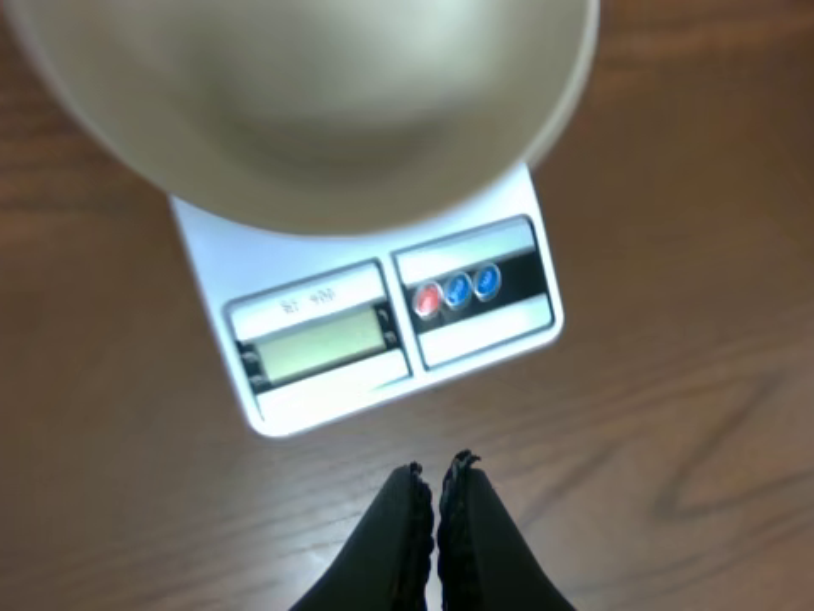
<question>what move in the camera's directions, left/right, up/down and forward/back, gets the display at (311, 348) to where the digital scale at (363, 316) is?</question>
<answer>2.2 cm to the right, 1.4 cm up, 0.5 cm forward</answer>
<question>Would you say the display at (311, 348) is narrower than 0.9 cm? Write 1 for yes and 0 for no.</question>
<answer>0</answer>
